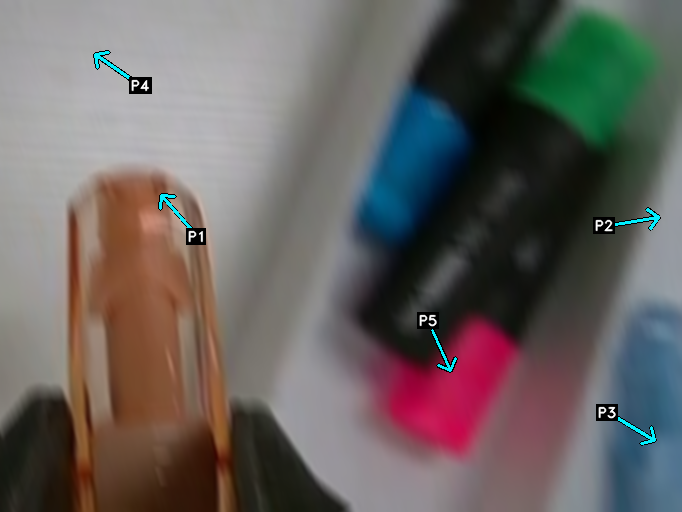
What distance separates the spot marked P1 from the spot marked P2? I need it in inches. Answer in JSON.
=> {"result_in": 7.6}
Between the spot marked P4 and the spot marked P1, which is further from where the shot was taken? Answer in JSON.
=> {"result": "spot marked P4"}
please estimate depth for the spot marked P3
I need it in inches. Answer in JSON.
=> {"result_in": 10.7}
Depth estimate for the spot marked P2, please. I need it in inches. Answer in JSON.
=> {"result_in": 11.6}
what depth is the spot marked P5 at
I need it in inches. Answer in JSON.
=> {"result_in": 9.6}
